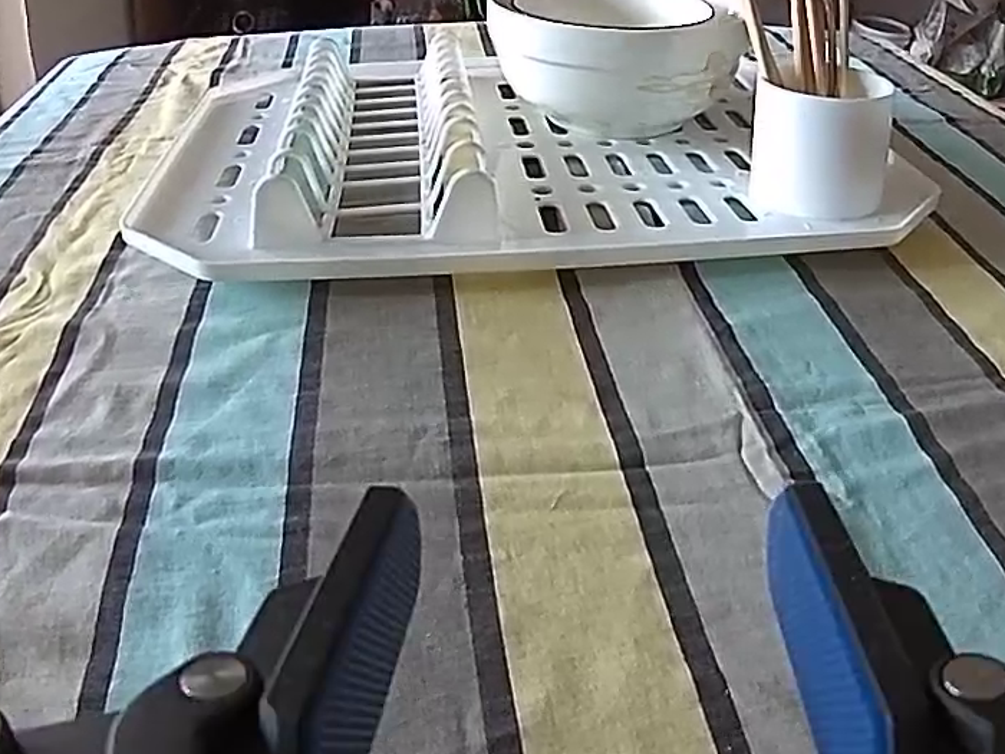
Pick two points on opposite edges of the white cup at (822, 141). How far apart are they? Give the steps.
Actual size: about 6.5 cm
Opposite edges: (754, 137), (890, 146)
Size in pixels = sqrt((890 - 754)^2 + (146 - 137)^2) = 136 px
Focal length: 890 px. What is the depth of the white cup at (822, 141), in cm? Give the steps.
Depth = focal length * actual size / size in pixels = 890 * 6.5 / 136 = 42.5 cm
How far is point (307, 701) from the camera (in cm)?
7.3
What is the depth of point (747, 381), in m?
0.312
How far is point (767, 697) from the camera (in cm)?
19.7
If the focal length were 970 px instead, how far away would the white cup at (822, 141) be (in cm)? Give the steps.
Depth = focal length * actual size / size in pixels = 970 * 6.5 / 136 = 46.4 cm
